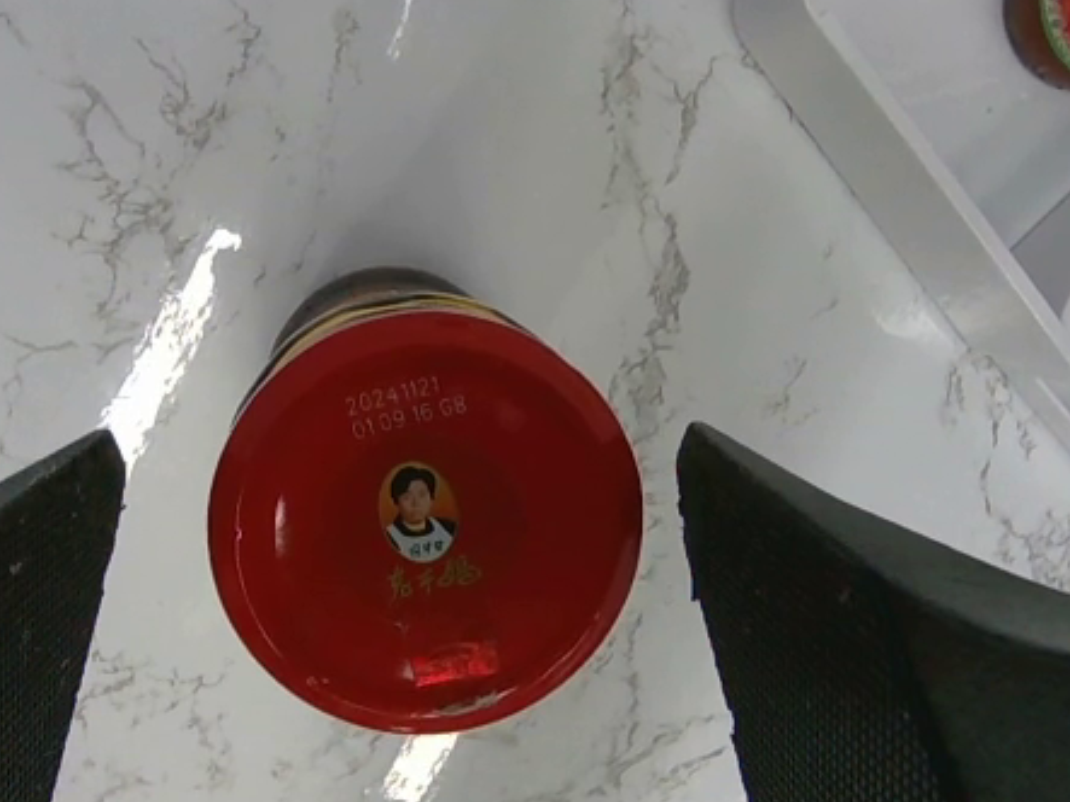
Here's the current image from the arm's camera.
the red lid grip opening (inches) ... 2.5
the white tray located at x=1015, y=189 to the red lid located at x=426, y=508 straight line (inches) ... 9.2
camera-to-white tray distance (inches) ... 10.9
